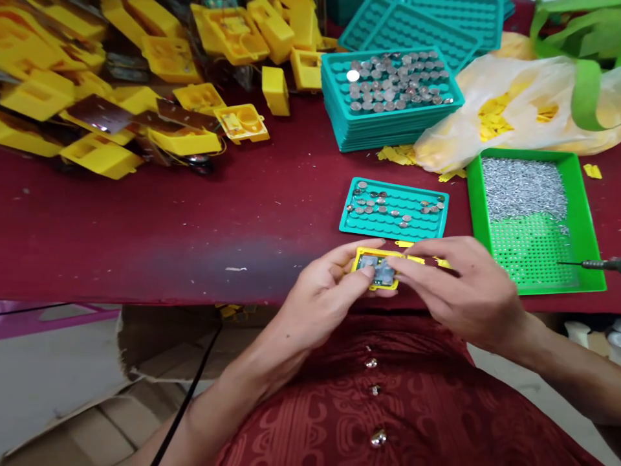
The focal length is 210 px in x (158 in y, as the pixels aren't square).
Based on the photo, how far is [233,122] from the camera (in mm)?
279

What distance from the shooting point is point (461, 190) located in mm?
246

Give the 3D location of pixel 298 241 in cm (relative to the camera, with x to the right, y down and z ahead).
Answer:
(-1.1, 1.3, 26.5)

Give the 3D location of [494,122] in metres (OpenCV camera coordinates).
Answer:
(0.268, -0.219, 0.251)

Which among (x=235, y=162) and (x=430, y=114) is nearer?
(x=430, y=114)

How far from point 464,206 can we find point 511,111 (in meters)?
0.19

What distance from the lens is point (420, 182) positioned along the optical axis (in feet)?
0.83

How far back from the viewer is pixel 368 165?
0.884 feet

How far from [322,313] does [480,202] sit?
24.2cm

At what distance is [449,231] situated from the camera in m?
0.23

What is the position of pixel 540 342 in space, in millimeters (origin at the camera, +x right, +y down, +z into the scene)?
(167, 109, 114)

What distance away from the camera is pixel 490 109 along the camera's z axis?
0.25 metres

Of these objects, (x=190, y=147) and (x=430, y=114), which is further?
(x=190, y=147)

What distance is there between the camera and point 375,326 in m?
0.28

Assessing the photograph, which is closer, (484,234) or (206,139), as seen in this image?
(484,234)

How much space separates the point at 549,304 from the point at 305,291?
0.32 metres

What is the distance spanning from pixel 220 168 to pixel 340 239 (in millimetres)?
185

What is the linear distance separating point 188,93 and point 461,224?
0.39m

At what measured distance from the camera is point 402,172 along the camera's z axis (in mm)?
263

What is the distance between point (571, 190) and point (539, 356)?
0.28 meters

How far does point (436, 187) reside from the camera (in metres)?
0.25
